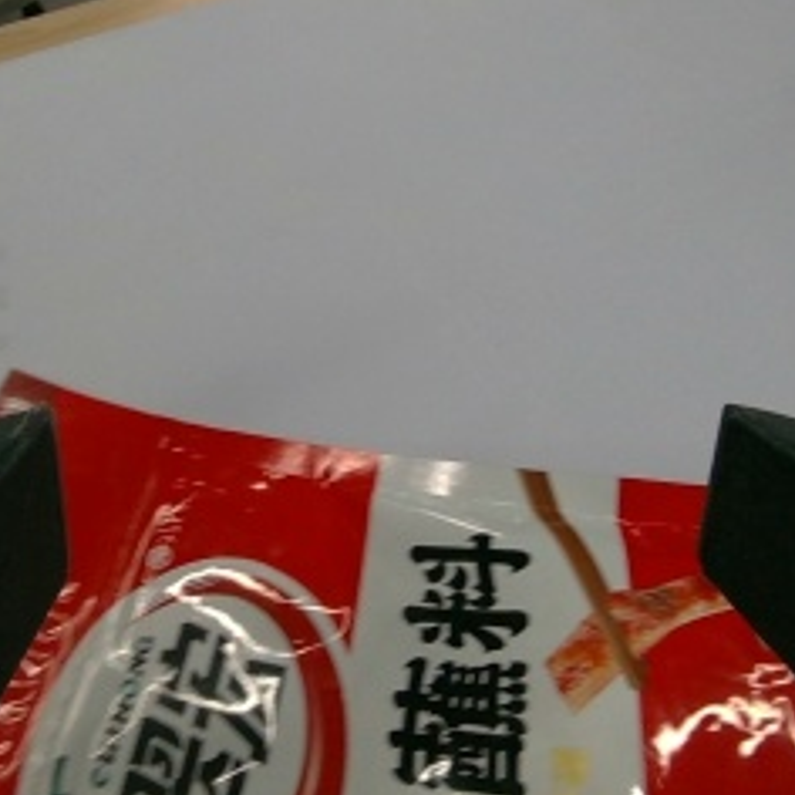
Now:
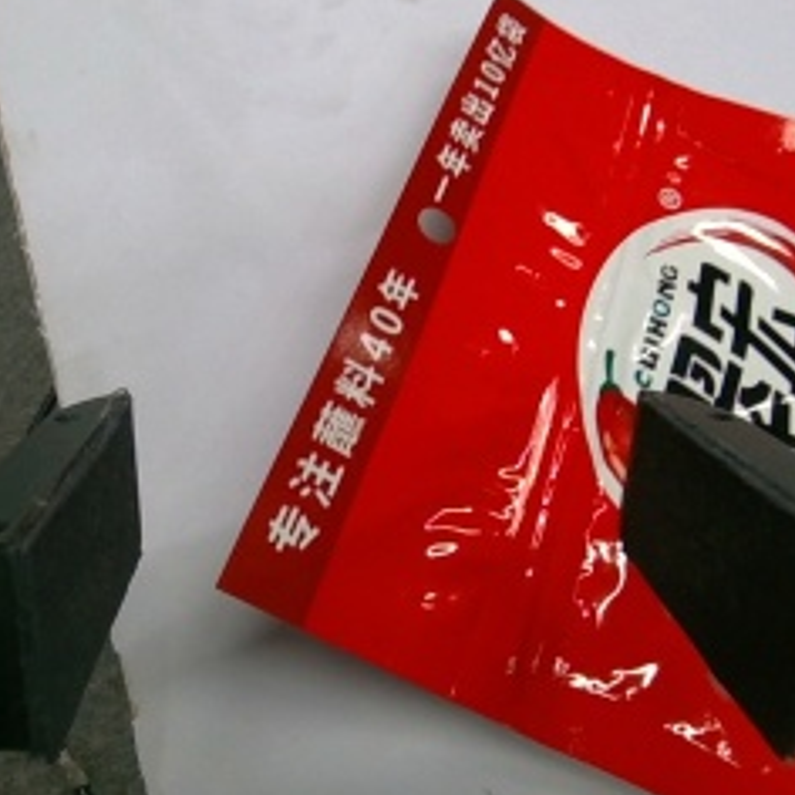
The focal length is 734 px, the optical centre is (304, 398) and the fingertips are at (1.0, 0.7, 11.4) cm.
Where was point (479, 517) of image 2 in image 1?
out of view
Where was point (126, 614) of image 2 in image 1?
out of view
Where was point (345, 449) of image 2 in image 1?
out of view
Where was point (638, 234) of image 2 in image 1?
[116, 608]
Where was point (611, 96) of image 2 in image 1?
[119, 452]
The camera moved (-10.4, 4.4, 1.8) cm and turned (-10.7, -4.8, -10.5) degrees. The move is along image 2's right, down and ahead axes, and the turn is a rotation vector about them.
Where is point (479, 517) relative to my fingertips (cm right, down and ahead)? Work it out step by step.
Same point in image 1: out of view, so can't triangulate
Depth ≈ 13.0 cm
Right of the camera = (x - centre x) * depth / focal length = (479 - 304) * 13.0 / 734 = 3.1 cm
Down from the camera = (y - centre y) * depth / focal length = (517 - 398) * 13.0 / 734 = 2.1 cm
Offset = (right, down, depth) - fingertips = (3.1, 2.1, 13.0) - (1.0, 0.7, 11.4) = (2.1, 1.4, 1.6) cm
If I closed now, would that point be between the fingertips? no
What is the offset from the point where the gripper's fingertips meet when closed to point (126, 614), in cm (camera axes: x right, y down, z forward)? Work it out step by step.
Same point in image 1: out of view, so can't triangulate
Depth ≈ 12.9 cm
Right of the camera = (x - centre x) * depth / focal length = (126 - 304) * 12.9 / 734 = -3.1 cm
Down from the camera = (y - centre y) * depth / focal length = (614 - 398) * 12.9 / 734 = 3.8 cm
Offset = (right, down, depth) - fingertips = (-3.1, 3.8, 12.9) - (1.0, 0.7, 11.4) = (-4.1, 3.1, 1.5) cm
If I closed now, would that point be between the fingertips? no
